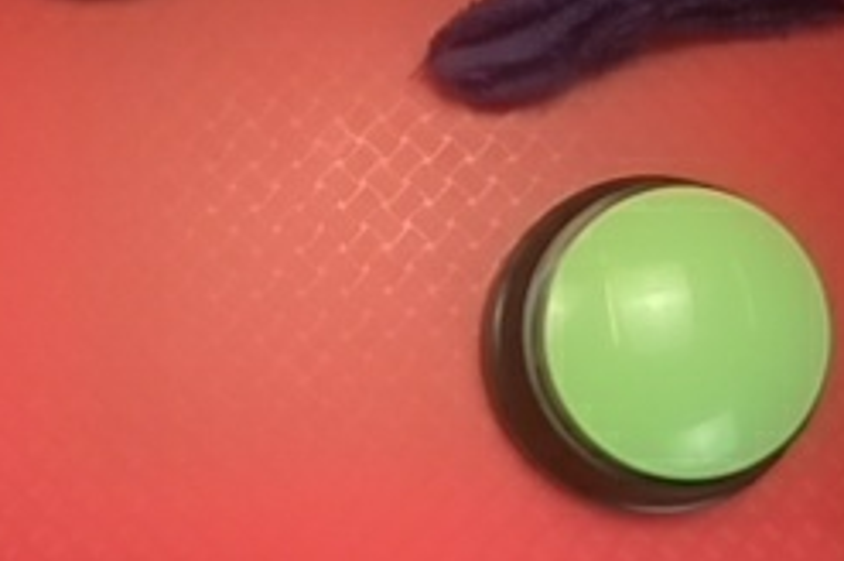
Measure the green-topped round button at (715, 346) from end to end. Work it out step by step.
Physical size ≈ 7.4 cm
Endpoints: (536, 279), (820, 386)
Apparent size = √((820 - 536)² + (386 - 279)²) = 303 px
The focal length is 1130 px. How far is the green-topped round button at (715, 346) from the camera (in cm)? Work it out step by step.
Depth = focal length · physical size / apparent size = 1130 · 7.4 / 303 = 27.6 cm
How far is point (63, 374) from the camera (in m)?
0.301
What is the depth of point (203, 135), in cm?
30.5
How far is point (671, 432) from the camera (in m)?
0.270
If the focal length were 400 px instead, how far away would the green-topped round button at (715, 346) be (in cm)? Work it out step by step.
Depth = focal length · physical size / apparent size = 400 · 7.4 / 303 = 9.8 cm
